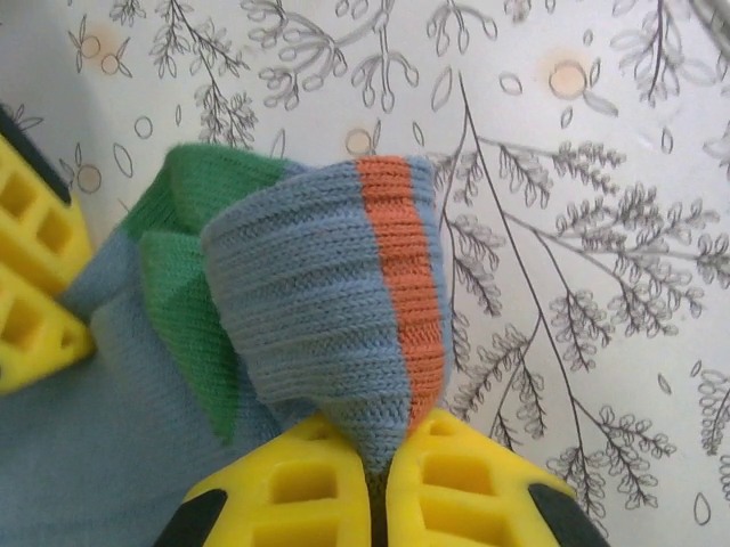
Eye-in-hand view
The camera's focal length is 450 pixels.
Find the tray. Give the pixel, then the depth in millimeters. not in the image
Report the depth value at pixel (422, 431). 80 mm
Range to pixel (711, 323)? 103 mm
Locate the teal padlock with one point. no teal padlock visible
